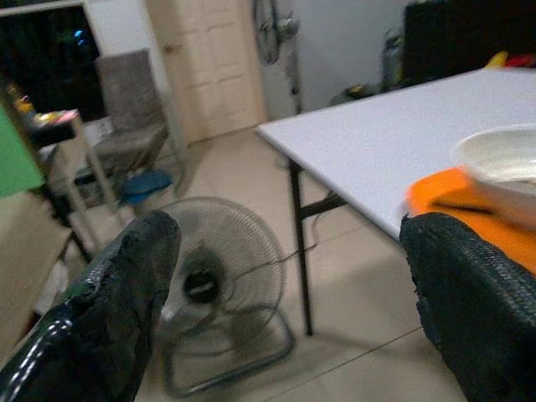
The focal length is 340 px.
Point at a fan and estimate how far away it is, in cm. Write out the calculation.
Location: (226, 291)
Edge pixels: (207, 197), (231, 378)
Size in the image = √((231 − 207)² + (378 − 197)²) = 183 px
True size ≈ 51.1 cm
Distance = focal length × true size ÷ size in the image = 340 × 51.1 ÷ 183 = 94.9 cm
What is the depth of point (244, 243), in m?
0.906
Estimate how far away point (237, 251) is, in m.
0.901
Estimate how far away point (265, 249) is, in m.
0.910
